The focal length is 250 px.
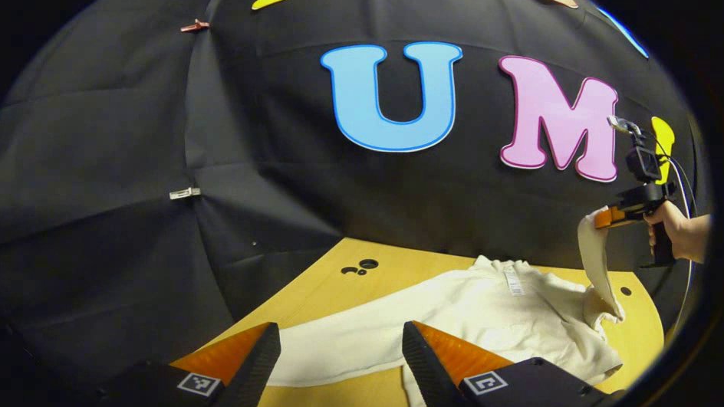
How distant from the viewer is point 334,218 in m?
0.796

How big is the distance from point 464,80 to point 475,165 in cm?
22.8

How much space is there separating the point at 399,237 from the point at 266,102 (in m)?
0.622

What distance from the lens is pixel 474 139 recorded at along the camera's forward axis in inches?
19.87

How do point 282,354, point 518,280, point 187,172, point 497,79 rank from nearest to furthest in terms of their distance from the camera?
point 282,354, point 497,79, point 518,280, point 187,172

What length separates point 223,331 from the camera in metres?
0.676

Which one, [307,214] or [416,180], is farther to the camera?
[307,214]

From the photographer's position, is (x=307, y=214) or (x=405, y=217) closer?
(x=405, y=217)

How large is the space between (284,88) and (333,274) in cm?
60.5

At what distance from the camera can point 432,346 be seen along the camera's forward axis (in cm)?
10.6

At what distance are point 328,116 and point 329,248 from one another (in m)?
0.510

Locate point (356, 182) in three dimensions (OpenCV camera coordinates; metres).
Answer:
(-0.016, -0.069, 0.688)

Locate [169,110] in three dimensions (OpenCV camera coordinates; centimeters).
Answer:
(-57.7, -34.0, 52.8)

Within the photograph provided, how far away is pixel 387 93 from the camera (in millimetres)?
528

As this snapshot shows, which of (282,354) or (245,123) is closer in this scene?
(282,354)

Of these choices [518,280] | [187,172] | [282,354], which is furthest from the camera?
[187,172]

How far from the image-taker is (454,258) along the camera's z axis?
68.7cm

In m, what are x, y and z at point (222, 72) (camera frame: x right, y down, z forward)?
(-0.446, -0.507, 0.607)

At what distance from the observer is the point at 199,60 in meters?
0.547

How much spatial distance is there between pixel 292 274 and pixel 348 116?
642mm

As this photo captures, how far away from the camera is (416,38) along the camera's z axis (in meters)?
0.448

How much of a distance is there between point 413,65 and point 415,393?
71.5 cm

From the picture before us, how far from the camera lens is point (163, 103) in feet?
1.652
